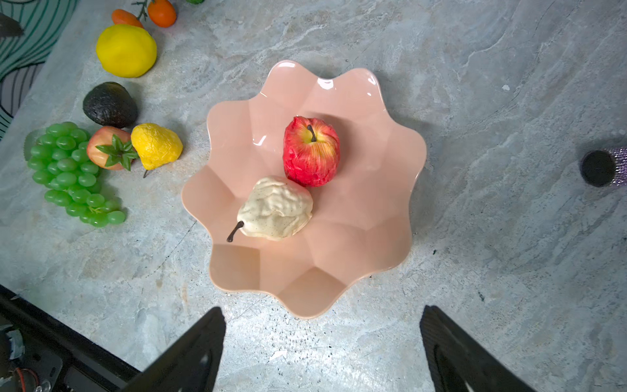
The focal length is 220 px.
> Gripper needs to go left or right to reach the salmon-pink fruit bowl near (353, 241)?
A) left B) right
B)
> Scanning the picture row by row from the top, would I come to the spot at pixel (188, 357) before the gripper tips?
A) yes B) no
B)
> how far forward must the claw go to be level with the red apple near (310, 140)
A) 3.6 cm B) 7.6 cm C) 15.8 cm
C)
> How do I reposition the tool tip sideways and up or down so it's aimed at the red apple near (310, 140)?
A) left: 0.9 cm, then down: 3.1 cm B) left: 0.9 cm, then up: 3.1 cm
B)
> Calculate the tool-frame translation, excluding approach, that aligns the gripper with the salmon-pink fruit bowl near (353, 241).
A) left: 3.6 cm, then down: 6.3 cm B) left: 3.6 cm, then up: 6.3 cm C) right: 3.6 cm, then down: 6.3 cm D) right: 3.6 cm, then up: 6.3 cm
C)
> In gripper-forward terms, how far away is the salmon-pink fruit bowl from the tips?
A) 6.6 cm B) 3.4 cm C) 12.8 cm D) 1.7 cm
C)
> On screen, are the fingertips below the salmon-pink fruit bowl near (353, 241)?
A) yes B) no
A)
